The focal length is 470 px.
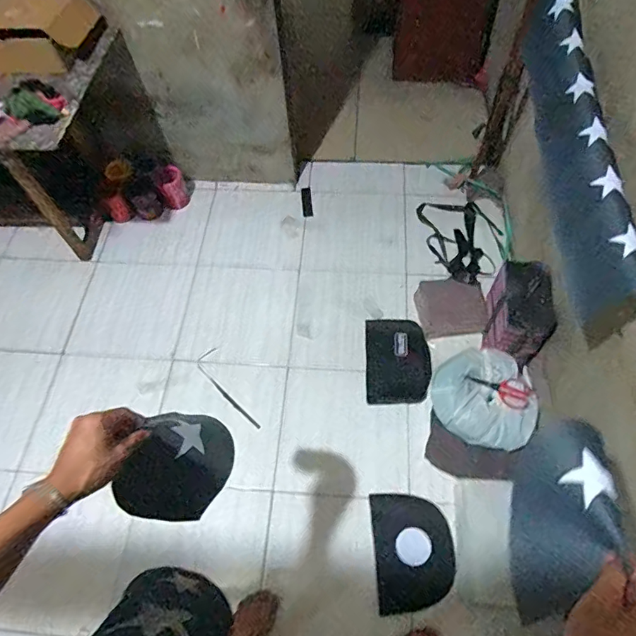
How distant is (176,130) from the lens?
1.942 m

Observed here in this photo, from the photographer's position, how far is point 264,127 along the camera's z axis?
1919 mm

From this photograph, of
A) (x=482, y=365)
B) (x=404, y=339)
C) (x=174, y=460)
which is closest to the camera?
(x=174, y=460)

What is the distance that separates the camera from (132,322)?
181.2cm

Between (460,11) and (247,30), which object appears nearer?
(247,30)

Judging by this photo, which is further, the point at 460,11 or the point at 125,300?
the point at 460,11

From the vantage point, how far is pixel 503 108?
72.42 inches

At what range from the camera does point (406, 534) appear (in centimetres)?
137.2

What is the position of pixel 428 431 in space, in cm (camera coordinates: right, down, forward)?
(36.0, 36.8, 152.6)

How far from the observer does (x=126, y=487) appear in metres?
0.615

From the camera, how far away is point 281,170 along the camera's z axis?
2062mm

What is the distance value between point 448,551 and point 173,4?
186.5cm

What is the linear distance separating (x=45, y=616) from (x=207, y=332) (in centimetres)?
95.0

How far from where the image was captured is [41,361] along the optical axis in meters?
1.728

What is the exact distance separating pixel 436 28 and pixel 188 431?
2294mm

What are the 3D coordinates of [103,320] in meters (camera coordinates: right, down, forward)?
(-0.834, 0.011, 1.823)

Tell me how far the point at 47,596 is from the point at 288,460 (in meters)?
0.731

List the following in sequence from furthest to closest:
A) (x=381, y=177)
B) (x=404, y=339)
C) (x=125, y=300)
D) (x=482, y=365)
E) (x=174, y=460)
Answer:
(x=381, y=177) > (x=125, y=300) > (x=404, y=339) > (x=482, y=365) > (x=174, y=460)

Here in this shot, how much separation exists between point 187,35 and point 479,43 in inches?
54.34

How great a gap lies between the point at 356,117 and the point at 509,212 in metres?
0.901

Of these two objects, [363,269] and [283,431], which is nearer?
[283,431]

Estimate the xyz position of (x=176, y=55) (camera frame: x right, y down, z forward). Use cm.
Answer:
(-50.8, -94.0, 168.3)

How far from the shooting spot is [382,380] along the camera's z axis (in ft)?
5.293
